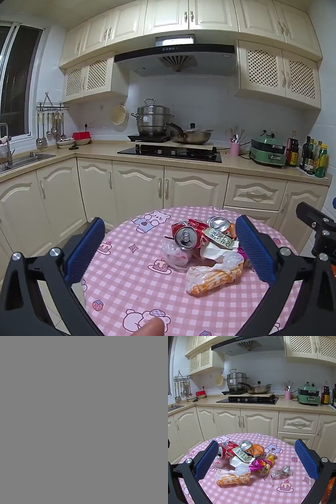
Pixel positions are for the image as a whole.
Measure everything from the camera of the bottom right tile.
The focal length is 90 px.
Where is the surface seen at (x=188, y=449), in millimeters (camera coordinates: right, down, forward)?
(-993, 479, 1194)

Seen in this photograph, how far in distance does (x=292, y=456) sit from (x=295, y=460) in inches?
1.06

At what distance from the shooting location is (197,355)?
1.253m

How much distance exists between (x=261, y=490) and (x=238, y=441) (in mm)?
316

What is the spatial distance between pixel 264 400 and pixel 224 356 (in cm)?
117.9

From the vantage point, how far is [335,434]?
0.699 metres

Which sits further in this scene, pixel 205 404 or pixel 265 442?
pixel 205 404

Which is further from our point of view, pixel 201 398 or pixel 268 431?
pixel 201 398

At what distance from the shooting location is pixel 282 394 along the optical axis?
4.246 feet

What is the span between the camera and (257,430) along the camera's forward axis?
1018 millimetres

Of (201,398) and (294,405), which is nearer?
(294,405)

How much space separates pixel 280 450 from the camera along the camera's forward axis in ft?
1.394

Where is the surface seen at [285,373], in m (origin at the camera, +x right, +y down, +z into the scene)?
(0.472, -0.654, 1.173)

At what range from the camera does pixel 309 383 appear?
1.089 meters

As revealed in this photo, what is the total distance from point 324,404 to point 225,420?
1.224 m

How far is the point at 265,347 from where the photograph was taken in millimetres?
1048

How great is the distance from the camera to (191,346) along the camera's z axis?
1098 millimetres
